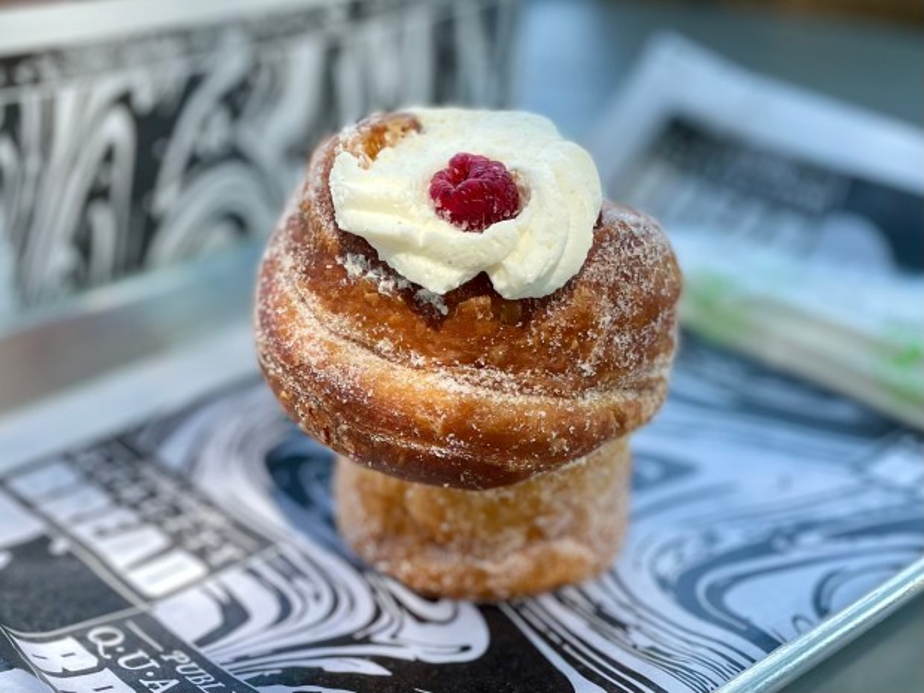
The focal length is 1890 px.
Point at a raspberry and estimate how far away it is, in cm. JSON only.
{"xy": [474, 192], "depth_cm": 37.7}
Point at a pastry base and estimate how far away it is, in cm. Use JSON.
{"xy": [489, 526], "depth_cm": 42.8}
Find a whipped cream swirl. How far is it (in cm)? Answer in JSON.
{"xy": [497, 246], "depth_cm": 37.5}
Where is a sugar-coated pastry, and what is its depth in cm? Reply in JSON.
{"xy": [470, 346], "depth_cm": 38.7}
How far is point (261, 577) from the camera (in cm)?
44.2
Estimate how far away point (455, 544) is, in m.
0.431
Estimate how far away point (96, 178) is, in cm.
53.2
